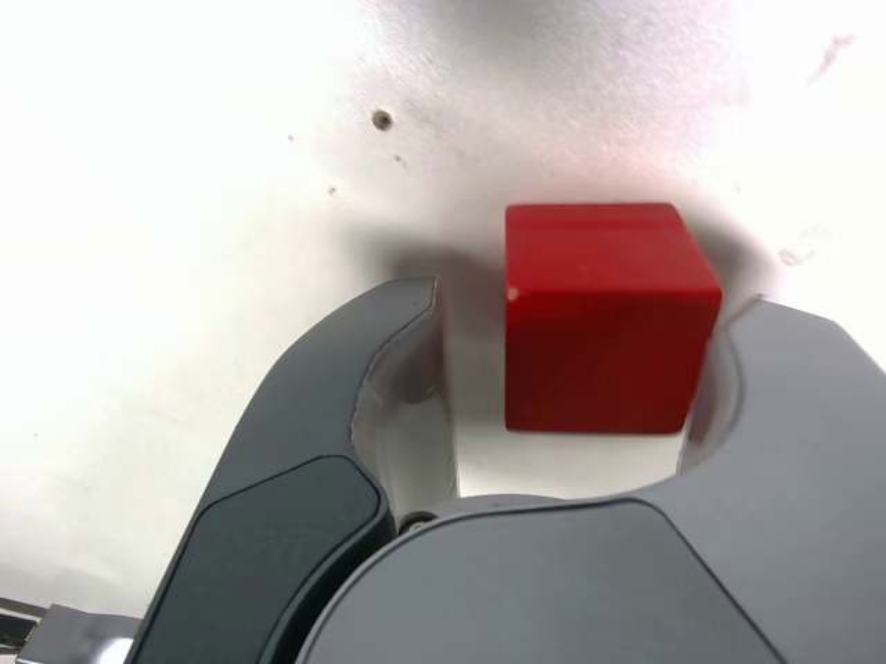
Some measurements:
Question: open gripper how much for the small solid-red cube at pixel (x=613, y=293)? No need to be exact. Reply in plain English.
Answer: That'd be about 4 cm.

